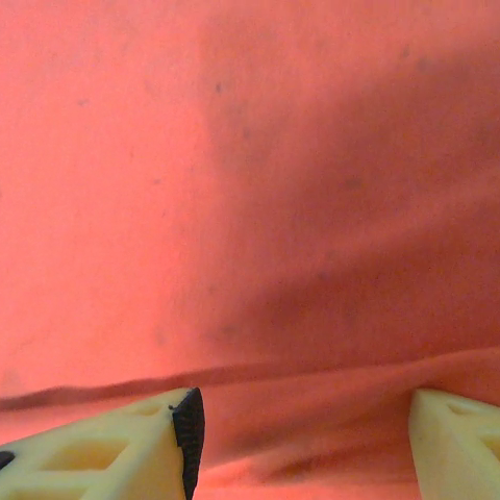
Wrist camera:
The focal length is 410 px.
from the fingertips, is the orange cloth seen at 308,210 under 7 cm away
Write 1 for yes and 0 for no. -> 1
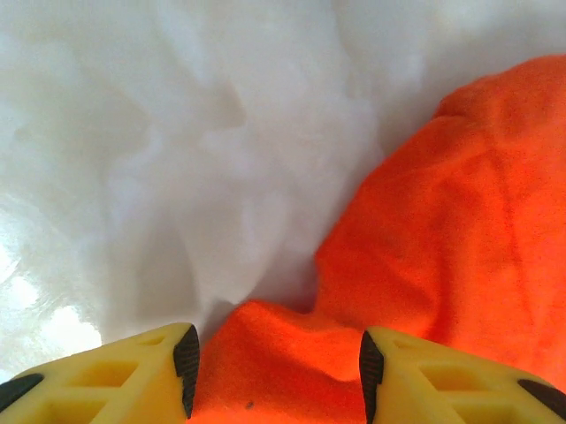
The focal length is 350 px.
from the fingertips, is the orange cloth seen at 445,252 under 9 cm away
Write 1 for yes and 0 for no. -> 1
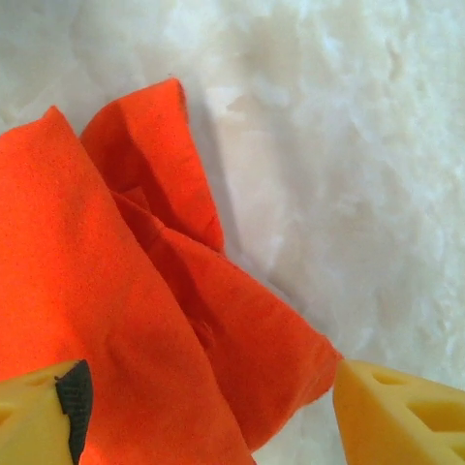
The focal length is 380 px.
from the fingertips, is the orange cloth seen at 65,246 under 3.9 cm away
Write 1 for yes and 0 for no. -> 0
